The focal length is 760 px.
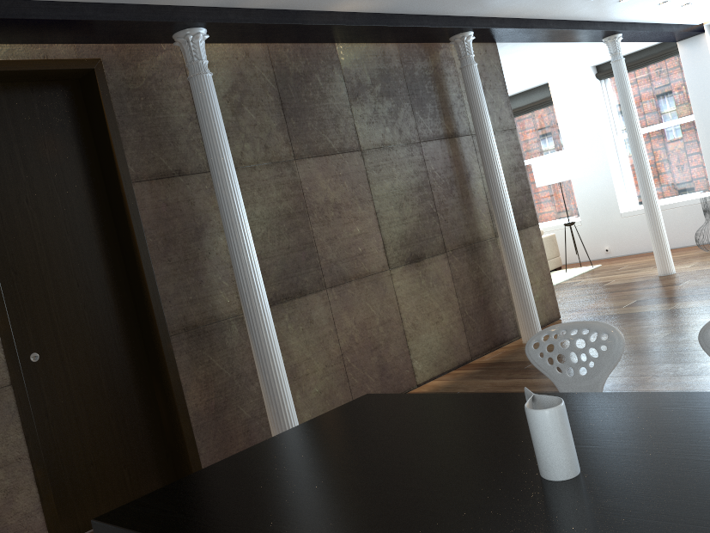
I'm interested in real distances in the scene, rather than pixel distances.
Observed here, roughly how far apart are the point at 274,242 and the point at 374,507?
3787 mm

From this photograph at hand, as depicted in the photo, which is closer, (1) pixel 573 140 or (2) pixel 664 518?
(2) pixel 664 518

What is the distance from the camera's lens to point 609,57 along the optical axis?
1145 centimetres

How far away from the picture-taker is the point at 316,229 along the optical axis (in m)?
5.78

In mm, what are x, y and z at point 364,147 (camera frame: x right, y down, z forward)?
(77, -980, 6251)

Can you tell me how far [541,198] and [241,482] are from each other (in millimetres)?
11573

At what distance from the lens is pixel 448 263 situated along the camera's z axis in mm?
6785

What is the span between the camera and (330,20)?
557 cm

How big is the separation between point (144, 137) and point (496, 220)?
3.45 metres

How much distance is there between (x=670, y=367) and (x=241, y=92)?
3.52 metres

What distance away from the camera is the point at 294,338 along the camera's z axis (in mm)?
5509

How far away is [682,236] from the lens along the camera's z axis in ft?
36.9

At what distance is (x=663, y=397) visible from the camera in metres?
2.15

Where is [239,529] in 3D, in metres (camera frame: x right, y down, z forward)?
(-0.29, 0.65, 1.91)

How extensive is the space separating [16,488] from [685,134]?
10.3 metres

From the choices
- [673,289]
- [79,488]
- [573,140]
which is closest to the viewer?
[79,488]

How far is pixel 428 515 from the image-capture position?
172 cm

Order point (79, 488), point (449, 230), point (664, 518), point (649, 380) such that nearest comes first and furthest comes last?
1. point (664, 518)
2. point (79, 488)
3. point (649, 380)
4. point (449, 230)

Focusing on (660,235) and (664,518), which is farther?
(660,235)

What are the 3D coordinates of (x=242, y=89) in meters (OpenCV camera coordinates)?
(-0.82, -1.28, 5.47)

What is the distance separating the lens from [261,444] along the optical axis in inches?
106

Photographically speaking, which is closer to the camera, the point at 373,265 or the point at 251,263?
the point at 251,263

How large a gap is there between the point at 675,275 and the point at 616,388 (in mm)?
4486
